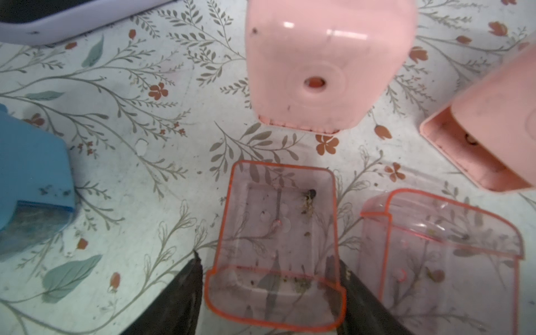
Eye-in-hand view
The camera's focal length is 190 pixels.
### Is the pink pencil sharpener at 326,50 at a distance of less than 5 centimetres from the tips of the gripper fingers?
No.

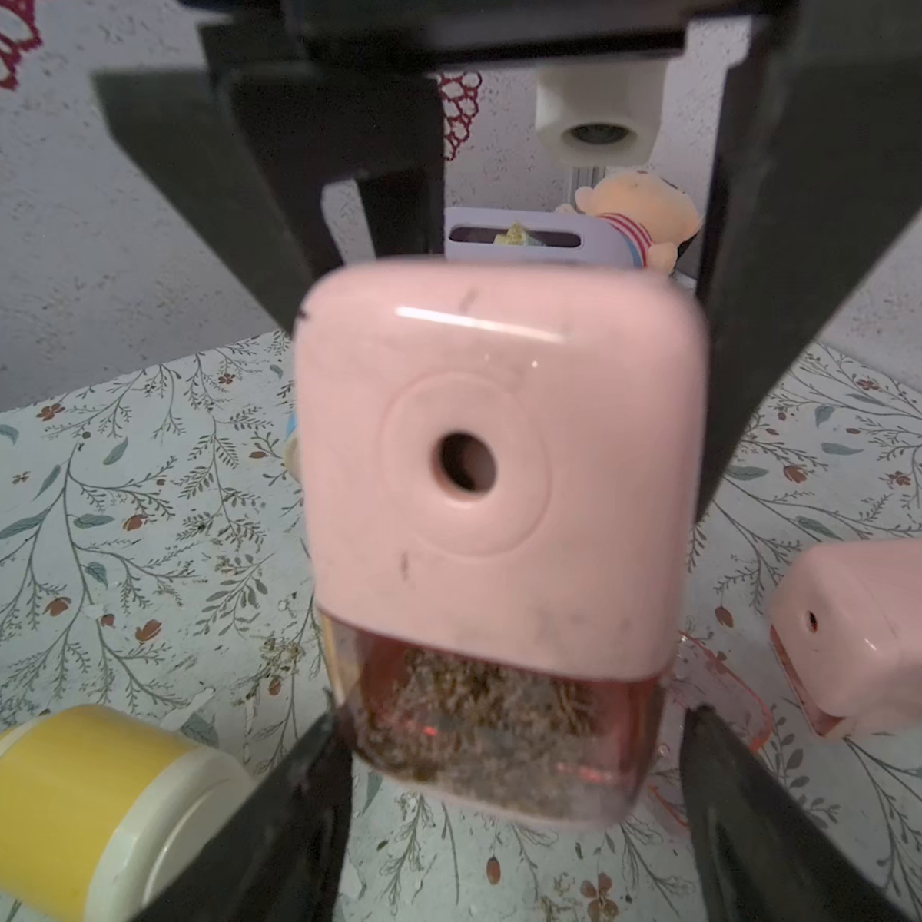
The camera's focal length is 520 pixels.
### Is the pink pencil sharpener at 887,625 at a distance of less than 9.1 centimetres from the tips of the gripper fingers?
No.

